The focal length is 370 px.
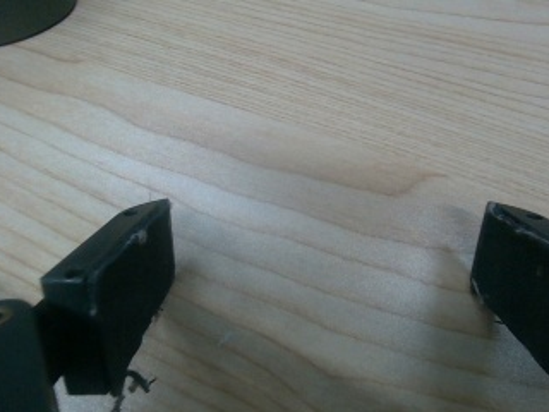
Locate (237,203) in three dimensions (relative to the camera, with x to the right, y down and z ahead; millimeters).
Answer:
(-11, -1, 113)

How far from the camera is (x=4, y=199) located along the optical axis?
0.116 metres

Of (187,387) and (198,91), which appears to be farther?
(198,91)

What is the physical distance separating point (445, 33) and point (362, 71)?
0.133ft

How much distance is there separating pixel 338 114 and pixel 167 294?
8.0 cm

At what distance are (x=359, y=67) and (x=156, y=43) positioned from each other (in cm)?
7.9

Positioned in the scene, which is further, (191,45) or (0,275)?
(191,45)

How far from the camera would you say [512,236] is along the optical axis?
0.074 metres

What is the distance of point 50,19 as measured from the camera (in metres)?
0.153

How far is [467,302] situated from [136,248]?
0.273ft

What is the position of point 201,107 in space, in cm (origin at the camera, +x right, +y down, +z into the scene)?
(-2.5, -3.4, 13.0)

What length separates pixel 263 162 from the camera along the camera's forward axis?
0.119 meters

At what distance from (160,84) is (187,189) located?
0.152ft

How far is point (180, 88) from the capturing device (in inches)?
5.30

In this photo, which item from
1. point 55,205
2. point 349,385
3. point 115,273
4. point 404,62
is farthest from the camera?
point 404,62

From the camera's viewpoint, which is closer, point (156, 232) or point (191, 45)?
point (156, 232)

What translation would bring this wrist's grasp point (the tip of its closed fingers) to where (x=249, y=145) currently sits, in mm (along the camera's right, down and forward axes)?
(-20, -26, 10)

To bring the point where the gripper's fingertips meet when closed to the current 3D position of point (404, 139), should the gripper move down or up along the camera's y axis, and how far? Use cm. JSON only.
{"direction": "up", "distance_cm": 2.8}

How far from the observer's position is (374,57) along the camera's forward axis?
0.140m

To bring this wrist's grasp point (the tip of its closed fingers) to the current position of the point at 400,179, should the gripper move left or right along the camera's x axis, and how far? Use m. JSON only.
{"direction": "right", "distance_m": 0.027}

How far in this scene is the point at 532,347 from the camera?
70 millimetres

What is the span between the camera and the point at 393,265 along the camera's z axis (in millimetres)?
102

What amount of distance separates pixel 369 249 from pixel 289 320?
0.098ft

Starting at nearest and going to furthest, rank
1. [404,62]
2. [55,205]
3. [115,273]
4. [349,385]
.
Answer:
[115,273], [349,385], [55,205], [404,62]

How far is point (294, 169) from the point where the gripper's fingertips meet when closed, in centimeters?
2.0

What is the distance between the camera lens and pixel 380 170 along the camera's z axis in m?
0.116

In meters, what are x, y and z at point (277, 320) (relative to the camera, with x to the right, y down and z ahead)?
(0.001, 0.030, 0.096)
